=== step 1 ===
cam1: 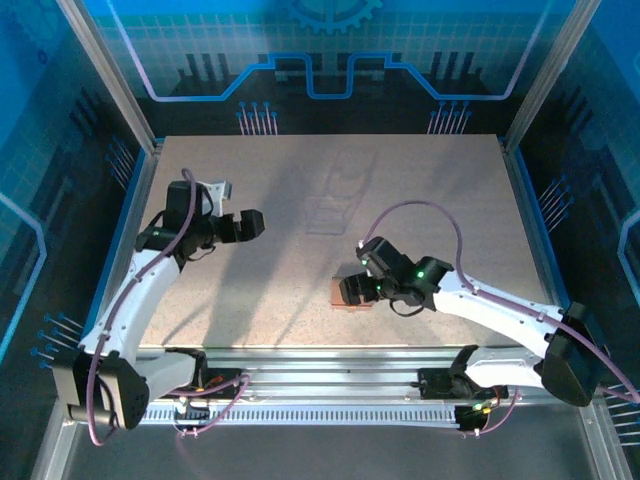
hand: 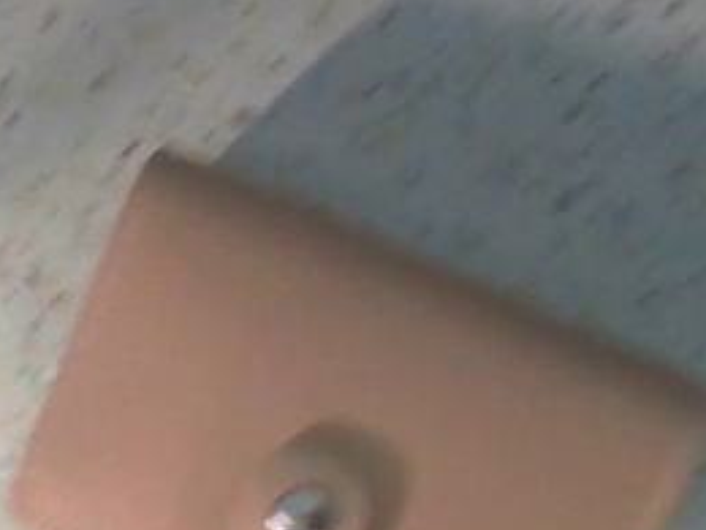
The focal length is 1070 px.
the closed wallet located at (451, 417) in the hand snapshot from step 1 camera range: 17.2 centimetres.
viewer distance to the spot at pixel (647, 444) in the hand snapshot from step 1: 16.7 centimetres.
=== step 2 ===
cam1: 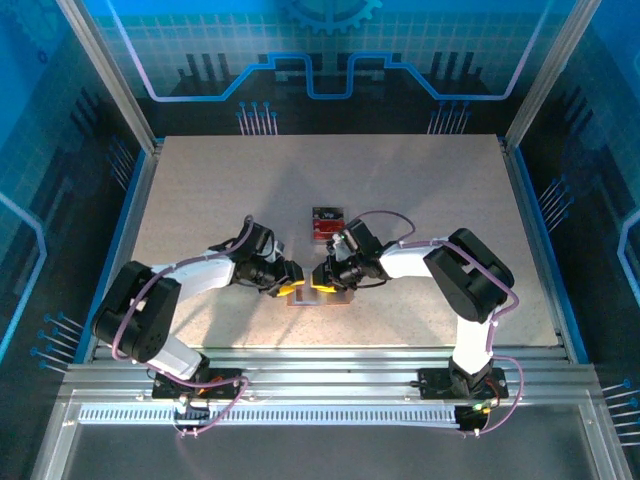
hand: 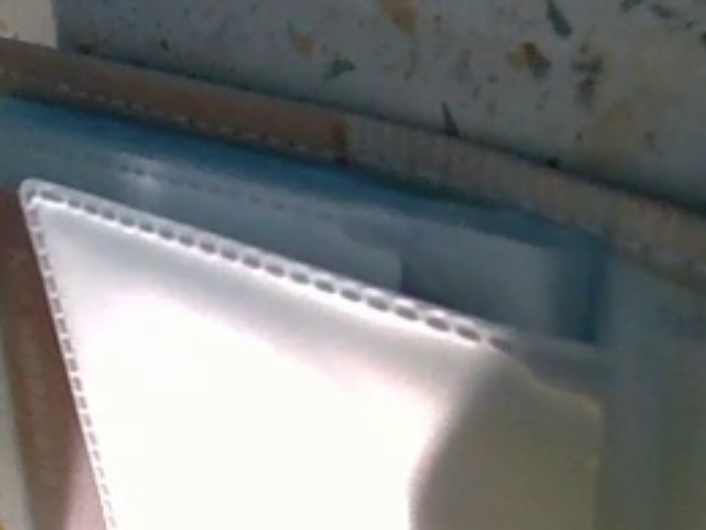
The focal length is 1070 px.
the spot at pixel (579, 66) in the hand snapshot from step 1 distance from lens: 20.2 centimetres.
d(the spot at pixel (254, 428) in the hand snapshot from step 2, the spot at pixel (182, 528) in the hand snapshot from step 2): 2.1 centimetres.
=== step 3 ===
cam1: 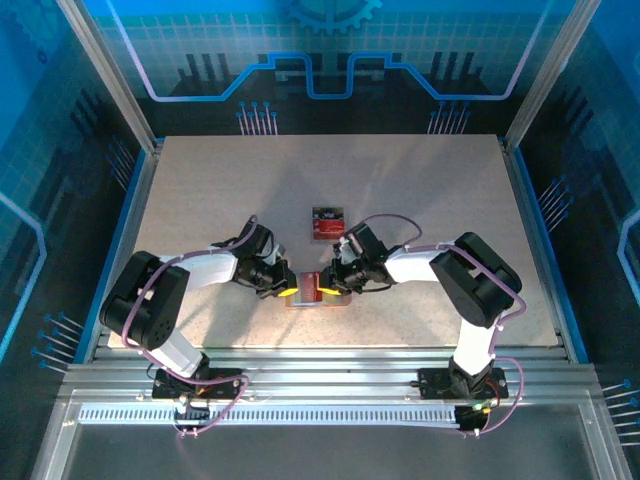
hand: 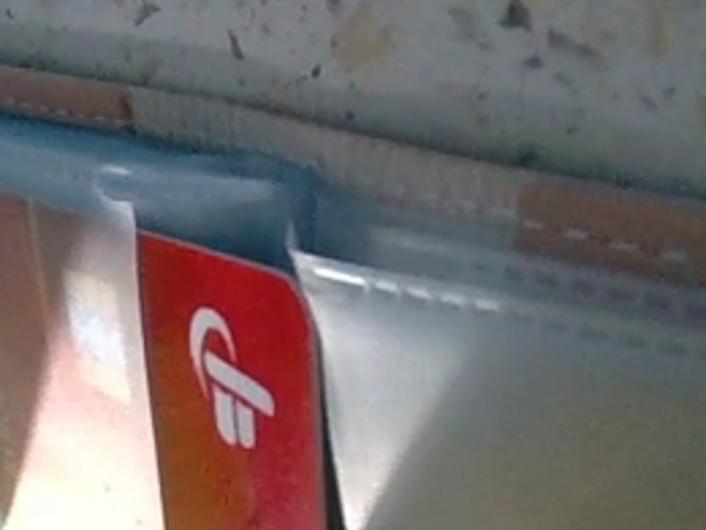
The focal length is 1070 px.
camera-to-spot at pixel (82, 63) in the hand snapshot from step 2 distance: 11.4 centimetres.
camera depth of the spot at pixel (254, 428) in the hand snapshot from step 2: 9.2 centimetres.
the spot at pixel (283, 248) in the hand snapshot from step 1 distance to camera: 18.1 centimetres.
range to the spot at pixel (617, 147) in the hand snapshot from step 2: 7.0 centimetres.
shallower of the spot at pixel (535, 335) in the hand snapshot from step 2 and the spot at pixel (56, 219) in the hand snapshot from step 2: The spot at pixel (535, 335) in the hand snapshot from step 2.
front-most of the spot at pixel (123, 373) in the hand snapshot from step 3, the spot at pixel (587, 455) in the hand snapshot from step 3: The spot at pixel (587, 455) in the hand snapshot from step 3.
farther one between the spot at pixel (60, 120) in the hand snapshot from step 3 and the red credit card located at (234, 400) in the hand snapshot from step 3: The spot at pixel (60, 120) in the hand snapshot from step 3.
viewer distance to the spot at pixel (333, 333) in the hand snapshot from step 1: 17.7 centimetres.
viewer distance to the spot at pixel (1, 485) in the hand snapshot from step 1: 20.3 centimetres.
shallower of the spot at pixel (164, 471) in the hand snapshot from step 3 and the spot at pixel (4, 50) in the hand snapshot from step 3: The spot at pixel (164, 471) in the hand snapshot from step 3.
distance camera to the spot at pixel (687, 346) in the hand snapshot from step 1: 19.1 centimetres.
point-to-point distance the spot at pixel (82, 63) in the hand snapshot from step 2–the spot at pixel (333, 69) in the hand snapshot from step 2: 3.8 centimetres.
